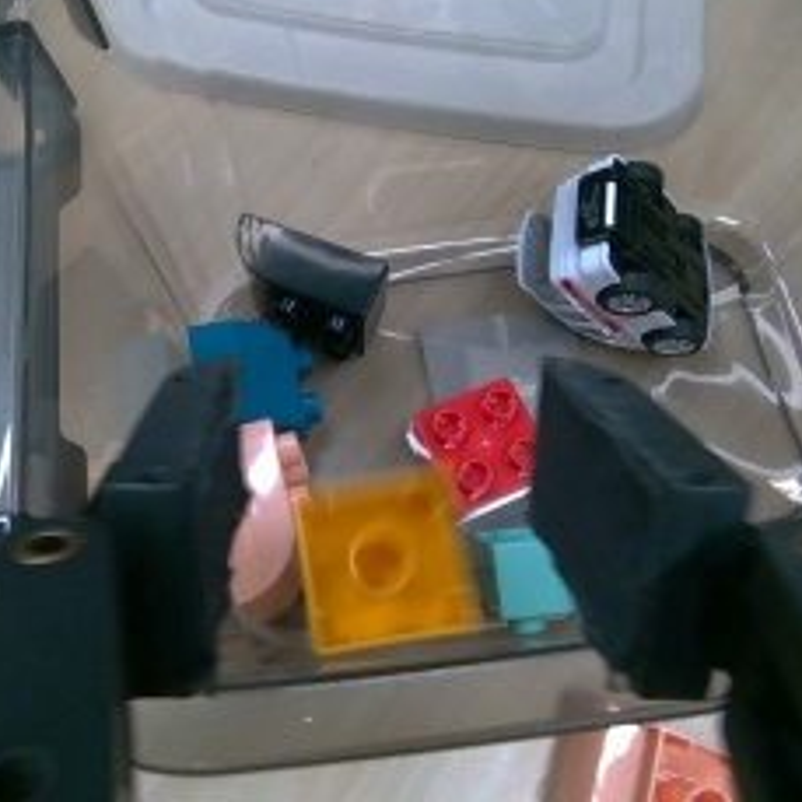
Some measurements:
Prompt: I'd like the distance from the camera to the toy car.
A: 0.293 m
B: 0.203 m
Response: B

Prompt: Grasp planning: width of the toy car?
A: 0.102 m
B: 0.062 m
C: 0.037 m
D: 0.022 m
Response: B

